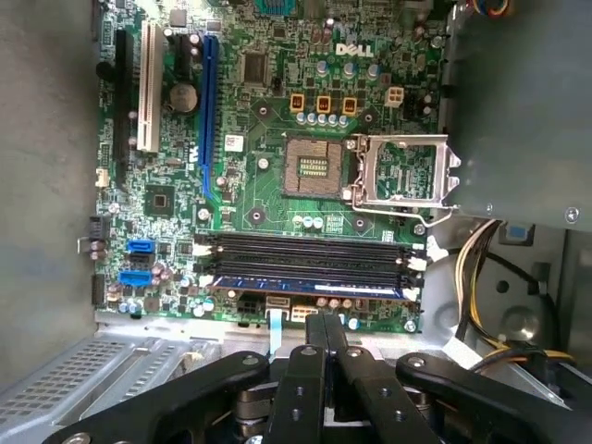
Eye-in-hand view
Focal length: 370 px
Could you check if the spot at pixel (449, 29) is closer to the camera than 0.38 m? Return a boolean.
true
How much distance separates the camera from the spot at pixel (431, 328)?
0.282 m
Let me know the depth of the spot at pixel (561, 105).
0.145 m
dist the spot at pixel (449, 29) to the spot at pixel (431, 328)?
0.220 m
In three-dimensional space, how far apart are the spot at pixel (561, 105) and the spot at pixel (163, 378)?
0.247 m
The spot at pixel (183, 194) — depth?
0.267 m
